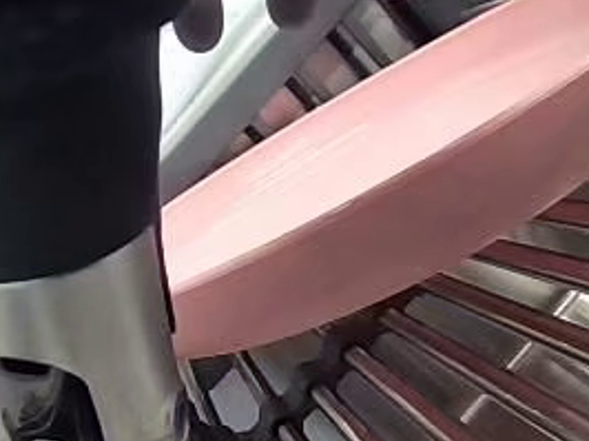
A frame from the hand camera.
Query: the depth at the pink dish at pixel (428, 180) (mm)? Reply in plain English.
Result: Along the camera's viewing axis, the pink dish at pixel (428, 180) is 105 mm out.
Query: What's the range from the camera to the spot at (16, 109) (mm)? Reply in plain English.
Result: Seen from the camera, the spot at (16, 109) lies at a depth of 49 mm.
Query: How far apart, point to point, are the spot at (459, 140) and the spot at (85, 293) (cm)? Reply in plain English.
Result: In the real scene, the spot at (459, 140) and the spot at (85, 293) are separated by 6.7 cm, point to point.
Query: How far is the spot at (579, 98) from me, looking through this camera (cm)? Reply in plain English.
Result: From where the picture was taken, the spot at (579, 98) is about 10.7 cm away.
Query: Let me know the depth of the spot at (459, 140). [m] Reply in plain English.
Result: The spot at (459, 140) lies at roughly 0.107 m from the camera.
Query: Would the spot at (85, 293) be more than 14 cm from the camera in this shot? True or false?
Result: False.
